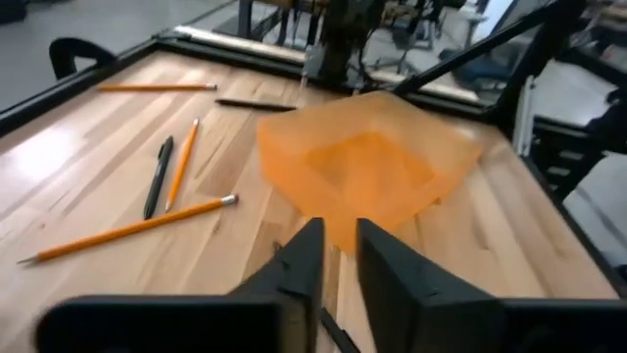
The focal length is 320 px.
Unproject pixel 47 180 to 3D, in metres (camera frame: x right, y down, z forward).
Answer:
(-0.284, 0.002, 0.333)

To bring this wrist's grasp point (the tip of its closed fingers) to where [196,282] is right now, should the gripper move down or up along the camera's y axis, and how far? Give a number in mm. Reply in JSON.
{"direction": "down", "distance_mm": 72}

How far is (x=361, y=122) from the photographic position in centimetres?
51.6

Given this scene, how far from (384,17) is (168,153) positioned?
1.190 feet

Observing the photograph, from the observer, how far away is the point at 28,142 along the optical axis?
1.221ft

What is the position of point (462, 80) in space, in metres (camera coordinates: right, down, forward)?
(1.039, -0.694, 2.225)

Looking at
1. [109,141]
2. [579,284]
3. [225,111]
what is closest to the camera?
[579,284]

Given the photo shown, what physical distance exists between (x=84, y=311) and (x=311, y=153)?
1.408ft

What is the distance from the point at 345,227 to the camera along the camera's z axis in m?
0.32

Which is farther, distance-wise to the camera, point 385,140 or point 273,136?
point 385,140

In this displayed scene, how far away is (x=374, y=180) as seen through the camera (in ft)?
1.43

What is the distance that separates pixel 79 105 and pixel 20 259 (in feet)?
0.89

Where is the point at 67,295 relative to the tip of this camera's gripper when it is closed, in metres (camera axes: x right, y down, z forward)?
(-0.207, 0.073, 0.139)

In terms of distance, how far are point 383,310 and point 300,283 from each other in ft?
0.09

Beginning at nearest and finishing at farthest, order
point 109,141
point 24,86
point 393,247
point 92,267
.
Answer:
point 393,247, point 92,267, point 109,141, point 24,86

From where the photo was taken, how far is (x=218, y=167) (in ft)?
1.32

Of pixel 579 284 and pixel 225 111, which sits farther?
pixel 225 111

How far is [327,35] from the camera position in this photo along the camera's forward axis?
0.62 meters

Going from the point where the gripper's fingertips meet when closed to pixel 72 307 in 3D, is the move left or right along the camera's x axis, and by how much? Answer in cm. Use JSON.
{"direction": "left", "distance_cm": 3.6}

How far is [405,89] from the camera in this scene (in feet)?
2.11

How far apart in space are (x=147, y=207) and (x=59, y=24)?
3741mm

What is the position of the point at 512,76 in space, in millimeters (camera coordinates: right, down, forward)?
(385, -200, 614)

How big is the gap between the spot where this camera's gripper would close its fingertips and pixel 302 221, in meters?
0.25

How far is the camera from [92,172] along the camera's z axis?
1.165 ft

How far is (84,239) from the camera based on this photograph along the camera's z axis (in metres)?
0.28

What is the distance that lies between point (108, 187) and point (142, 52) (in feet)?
1.26

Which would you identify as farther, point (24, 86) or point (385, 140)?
point (24, 86)
